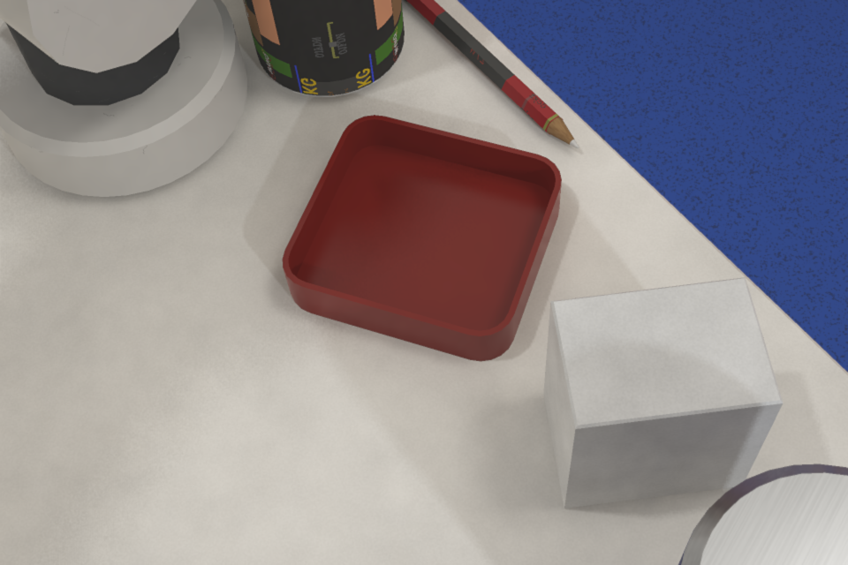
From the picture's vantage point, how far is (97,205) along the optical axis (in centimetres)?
47.9

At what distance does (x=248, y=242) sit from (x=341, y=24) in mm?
95

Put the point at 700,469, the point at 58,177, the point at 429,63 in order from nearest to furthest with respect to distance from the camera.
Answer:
1. the point at 700,469
2. the point at 58,177
3. the point at 429,63

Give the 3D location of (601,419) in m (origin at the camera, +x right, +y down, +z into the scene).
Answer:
(0.053, 0.041, 0.343)

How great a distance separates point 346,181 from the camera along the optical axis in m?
0.475

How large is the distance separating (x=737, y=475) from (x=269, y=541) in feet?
0.530

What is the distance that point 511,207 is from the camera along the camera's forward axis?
0.464 m

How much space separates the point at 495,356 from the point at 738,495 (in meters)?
0.155

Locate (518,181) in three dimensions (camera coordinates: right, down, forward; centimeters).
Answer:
(3.9, -4.1, 47.0)

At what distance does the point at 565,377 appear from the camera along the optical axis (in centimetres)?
35.1

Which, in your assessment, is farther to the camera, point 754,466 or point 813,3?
point 813,3

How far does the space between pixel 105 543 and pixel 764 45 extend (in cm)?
112.8

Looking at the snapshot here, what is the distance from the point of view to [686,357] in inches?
13.84

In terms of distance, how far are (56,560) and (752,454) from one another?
23.9cm

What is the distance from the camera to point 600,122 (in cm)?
129.8

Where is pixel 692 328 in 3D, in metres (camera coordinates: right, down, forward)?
(0.083, 0.014, 0.357)

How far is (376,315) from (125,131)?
0.410 feet

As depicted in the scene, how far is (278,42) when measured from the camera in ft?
1.558

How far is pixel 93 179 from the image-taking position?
46.6 cm

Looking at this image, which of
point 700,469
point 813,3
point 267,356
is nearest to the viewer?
point 700,469

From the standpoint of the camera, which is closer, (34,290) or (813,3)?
(34,290)

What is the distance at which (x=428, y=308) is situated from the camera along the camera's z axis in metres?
0.442

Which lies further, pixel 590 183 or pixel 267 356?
pixel 590 183
